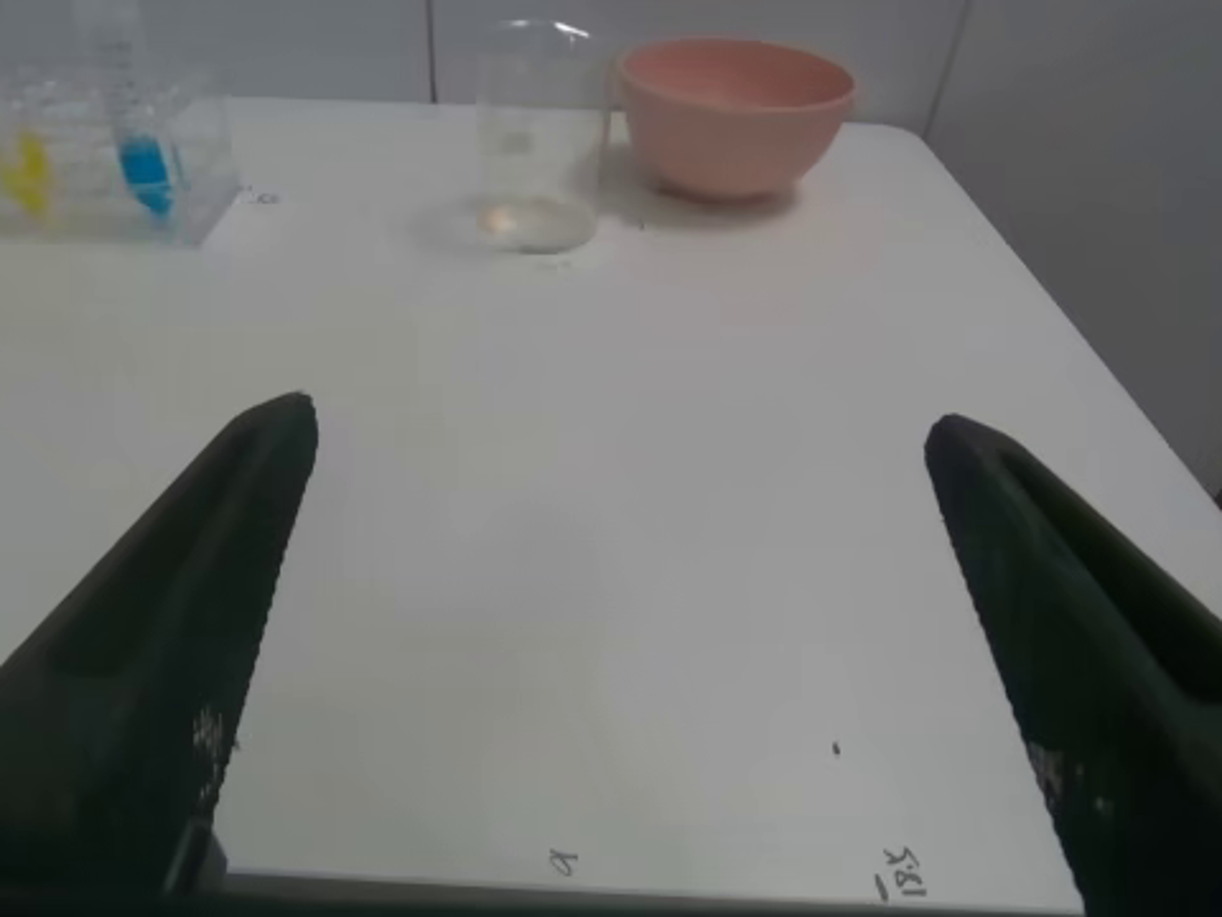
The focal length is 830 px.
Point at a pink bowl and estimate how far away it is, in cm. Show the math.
Location: (696, 113)
Edge pixels: (627, 119), (843, 119)
Span in pixels = 843 - 627 = 216 px
True span ≈ 12.6 cm
Depth = focal length × true span / span in pixels = 830 × 12.6 / 216 = 48.4 cm
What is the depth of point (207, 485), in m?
0.096
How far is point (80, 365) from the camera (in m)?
0.382
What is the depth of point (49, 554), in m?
0.295
